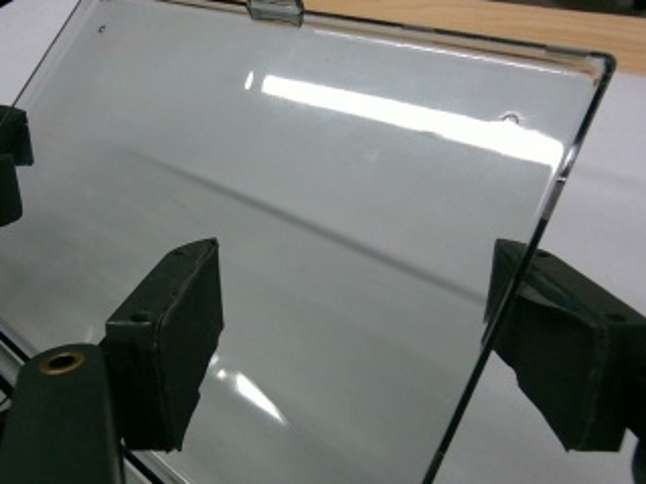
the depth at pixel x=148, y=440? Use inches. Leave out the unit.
2.7
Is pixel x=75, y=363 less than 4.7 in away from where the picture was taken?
Yes.
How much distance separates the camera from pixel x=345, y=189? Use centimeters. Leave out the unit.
20.2
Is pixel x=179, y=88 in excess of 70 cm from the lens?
No.
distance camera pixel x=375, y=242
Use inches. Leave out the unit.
7.1
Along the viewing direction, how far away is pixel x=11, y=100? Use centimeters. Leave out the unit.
30.6
